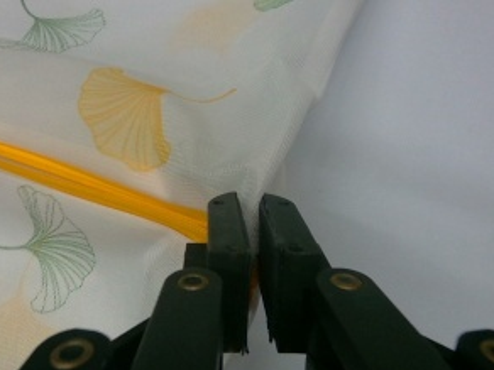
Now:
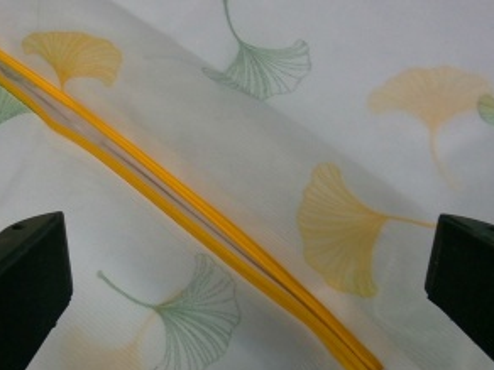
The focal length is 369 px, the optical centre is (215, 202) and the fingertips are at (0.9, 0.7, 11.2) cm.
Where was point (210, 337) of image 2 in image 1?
[79, 253]
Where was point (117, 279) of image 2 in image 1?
out of view
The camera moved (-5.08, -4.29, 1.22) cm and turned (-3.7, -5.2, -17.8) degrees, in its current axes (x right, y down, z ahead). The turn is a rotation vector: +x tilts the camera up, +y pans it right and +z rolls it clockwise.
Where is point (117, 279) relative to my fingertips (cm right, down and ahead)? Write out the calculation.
Same point in image 1: out of view, so can't triangulate
Depth ≈ 15.8 cm
Right of the camera = (x - centre x) × depth / focal length = (117 - 215) × 15.8 / 369 = -4.2 cm
Down from the camera = (y - centre y) × depth / focal length = (279 - 202) × 15.8 / 369 = 3.3 cm
From the fingertips = (right, down, depth) - fingertips = (-4.2, 3.3, 15.8) - (0.9, 0.7, 11.2) = (-5.1, 2.6, 4.6) cm
Would the fingertips close on that exact spot? no
